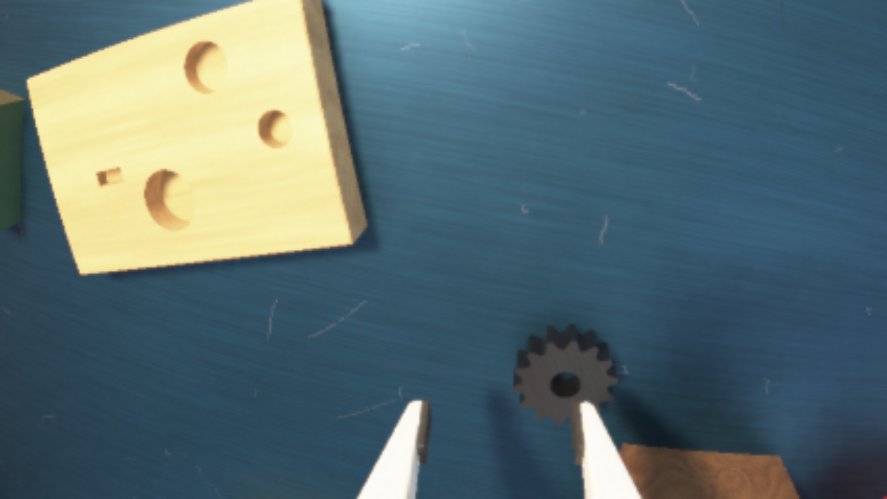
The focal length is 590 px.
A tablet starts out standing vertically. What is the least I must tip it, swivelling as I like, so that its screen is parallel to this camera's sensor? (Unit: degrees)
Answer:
66
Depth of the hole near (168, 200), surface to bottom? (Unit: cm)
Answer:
1
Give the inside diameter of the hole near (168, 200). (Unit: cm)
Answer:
2
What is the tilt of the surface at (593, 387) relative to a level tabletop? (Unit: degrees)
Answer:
0
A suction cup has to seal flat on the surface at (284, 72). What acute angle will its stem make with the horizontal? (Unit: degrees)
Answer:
90
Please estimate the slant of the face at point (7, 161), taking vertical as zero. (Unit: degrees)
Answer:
0
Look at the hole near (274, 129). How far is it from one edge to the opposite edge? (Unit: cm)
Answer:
1
